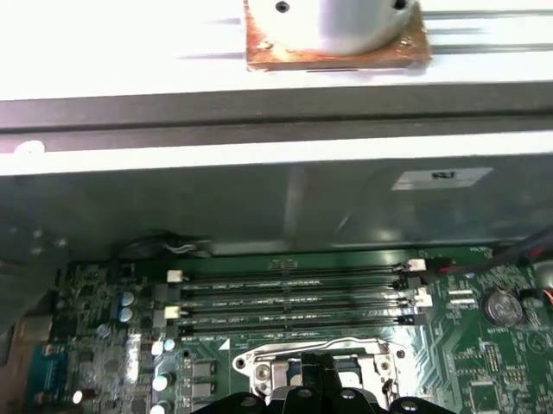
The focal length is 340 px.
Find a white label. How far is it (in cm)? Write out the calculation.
Pixel: (461, 177)
Edge pixels: (396, 181), (482, 177)
Size in the image = √((482 − 396)² + (181 − 177)²) = 86 px
Physical size ≈ 3.1 cm
Depth = focal length × physical size / size in the image = 340 × 3.1 / 86 = 12.3 cm
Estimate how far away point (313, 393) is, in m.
0.10
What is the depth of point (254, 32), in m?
0.29
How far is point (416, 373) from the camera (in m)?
0.20
